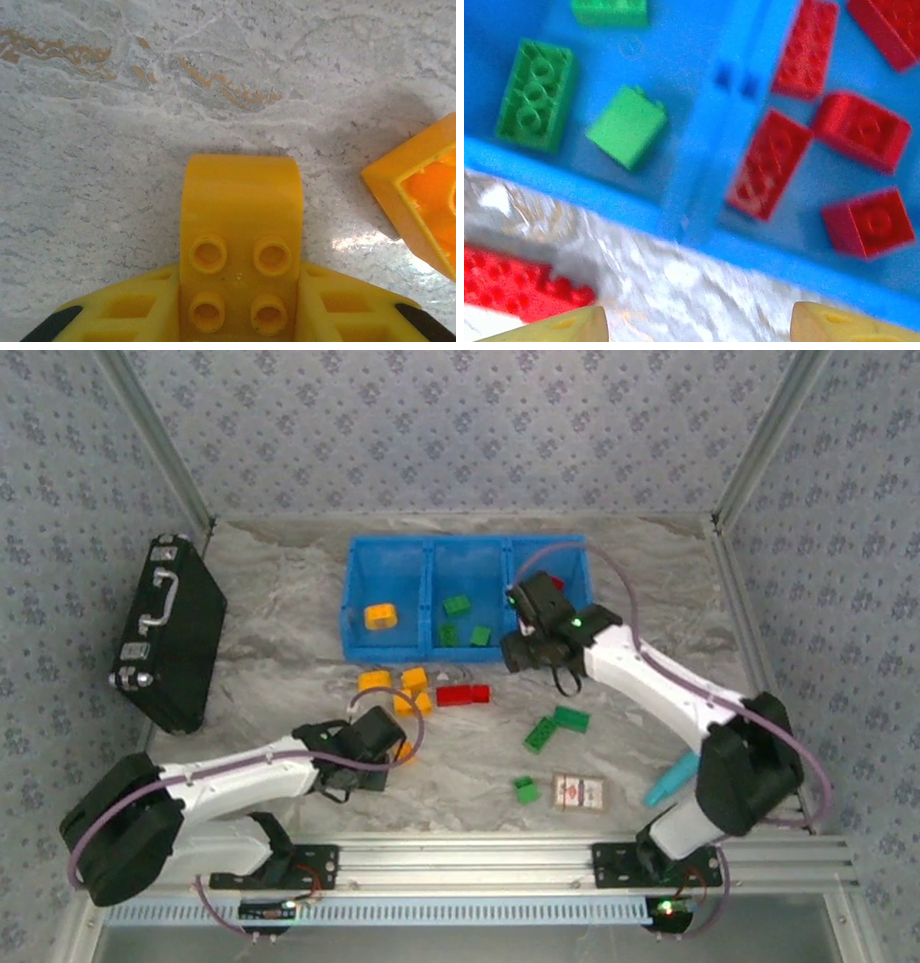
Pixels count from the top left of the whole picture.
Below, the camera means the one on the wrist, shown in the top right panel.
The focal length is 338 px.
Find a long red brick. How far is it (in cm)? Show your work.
Position in the image: (501, 279)
Opposite edges: (505, 313), (520, 260)
Size in pixels = sqrt((520 - 505)^2 + (313 - 260)^2) = 55 px
Real size: about 3.1 cm
Depth = focal length * real size / size in pixels = 338 * 3.1 / 55 = 19.1 cm
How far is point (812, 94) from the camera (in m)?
0.22
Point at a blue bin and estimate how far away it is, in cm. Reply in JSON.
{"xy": [704, 193], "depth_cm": 13.2}
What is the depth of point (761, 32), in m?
0.12
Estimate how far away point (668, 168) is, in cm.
22.6
